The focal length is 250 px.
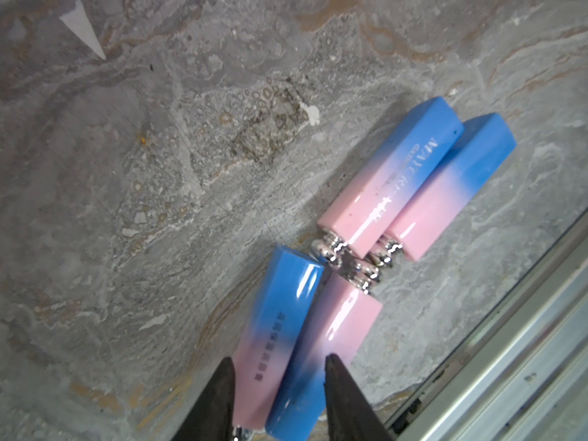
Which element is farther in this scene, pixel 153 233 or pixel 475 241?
pixel 475 241

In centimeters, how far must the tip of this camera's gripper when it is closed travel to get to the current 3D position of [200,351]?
3.9

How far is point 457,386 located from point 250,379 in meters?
0.13

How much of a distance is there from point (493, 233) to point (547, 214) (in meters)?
0.04

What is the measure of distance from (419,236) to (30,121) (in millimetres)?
157

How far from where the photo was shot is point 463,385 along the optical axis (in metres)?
0.15

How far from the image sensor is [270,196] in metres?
0.11

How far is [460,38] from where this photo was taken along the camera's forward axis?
0.13 m

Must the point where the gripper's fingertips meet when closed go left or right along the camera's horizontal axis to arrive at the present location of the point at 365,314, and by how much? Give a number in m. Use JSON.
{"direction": "right", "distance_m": 0.035}

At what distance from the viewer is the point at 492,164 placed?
11.4 cm

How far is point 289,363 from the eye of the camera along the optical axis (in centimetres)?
10.3

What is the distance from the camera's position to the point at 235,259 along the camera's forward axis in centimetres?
10.8

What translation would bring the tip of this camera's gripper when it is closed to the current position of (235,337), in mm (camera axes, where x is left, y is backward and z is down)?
(22, -17, -2)

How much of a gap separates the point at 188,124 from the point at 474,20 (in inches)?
5.67

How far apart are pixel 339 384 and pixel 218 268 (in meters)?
0.06

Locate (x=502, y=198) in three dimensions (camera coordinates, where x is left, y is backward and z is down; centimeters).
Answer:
(-11.2, -14.1, -1.1)

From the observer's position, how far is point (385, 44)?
117 millimetres

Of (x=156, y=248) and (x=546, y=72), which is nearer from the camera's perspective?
(x=156, y=248)

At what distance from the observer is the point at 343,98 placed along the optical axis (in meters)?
0.11

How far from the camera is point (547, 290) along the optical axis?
15.7 centimetres

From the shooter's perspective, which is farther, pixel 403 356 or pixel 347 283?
pixel 403 356

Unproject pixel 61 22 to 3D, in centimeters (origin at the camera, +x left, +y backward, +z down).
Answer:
(8.4, -8.6, -6.7)

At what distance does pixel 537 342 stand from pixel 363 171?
0.512 feet

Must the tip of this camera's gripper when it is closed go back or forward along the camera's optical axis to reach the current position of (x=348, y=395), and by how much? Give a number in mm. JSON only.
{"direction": "back", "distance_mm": 23}

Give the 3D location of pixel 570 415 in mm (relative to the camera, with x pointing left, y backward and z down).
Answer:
(-179, -168, 118)
